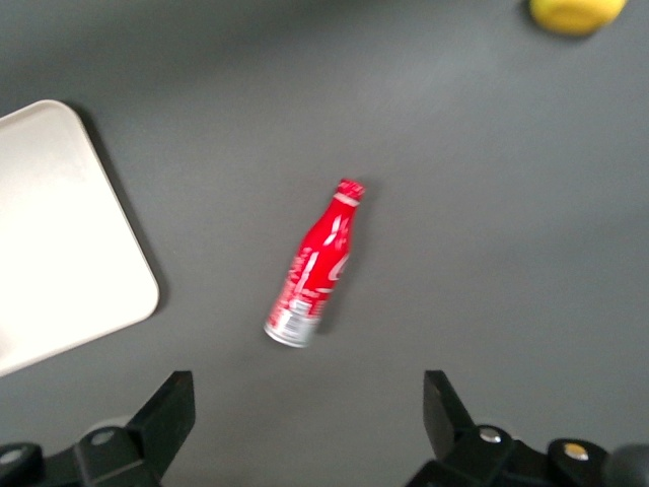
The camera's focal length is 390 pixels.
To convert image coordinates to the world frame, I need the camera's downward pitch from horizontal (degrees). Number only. 82
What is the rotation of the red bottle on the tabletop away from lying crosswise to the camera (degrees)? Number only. 66
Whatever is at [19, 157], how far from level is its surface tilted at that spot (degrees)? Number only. 0
